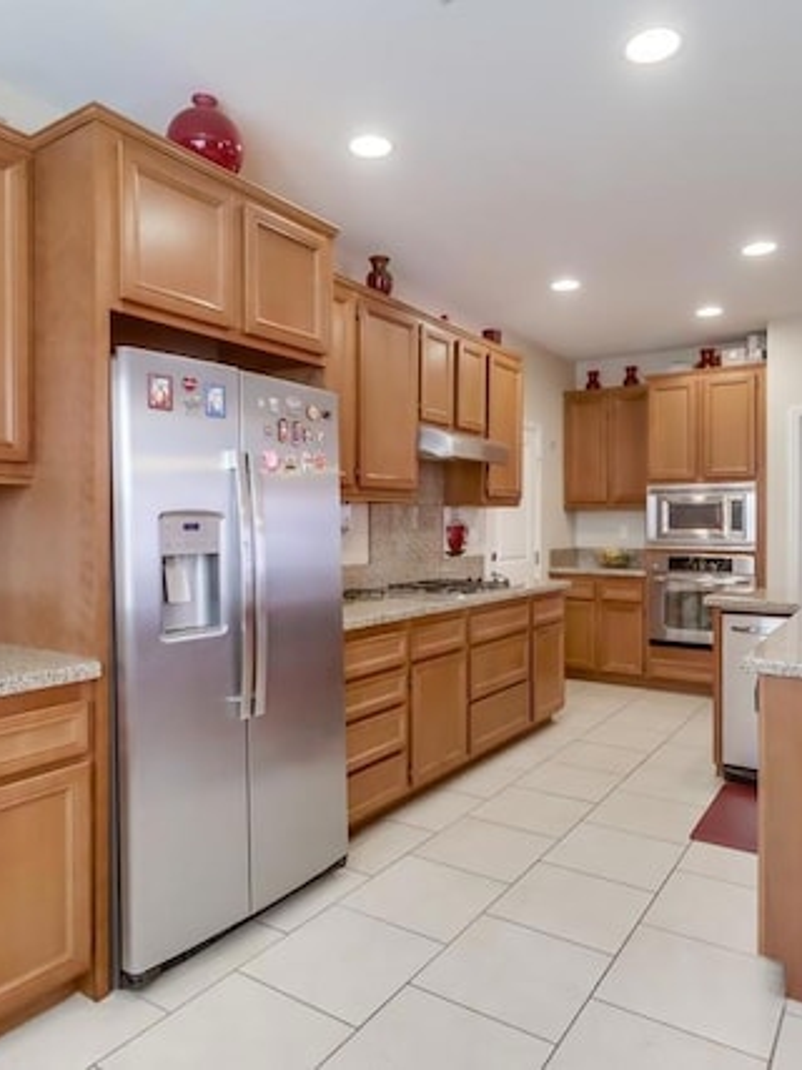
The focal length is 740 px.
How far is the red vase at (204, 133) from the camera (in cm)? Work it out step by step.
Edge pixels: (168, 123), (243, 163)
Physical span ≈ 26.8 cm
Span in pixels = sqrt((243 - 168)^2 + (163 - 123)^2) = 85 px
Distance = focal length * physical span / span in pixels = 740 * 26.8 / 85 = 233.3 cm
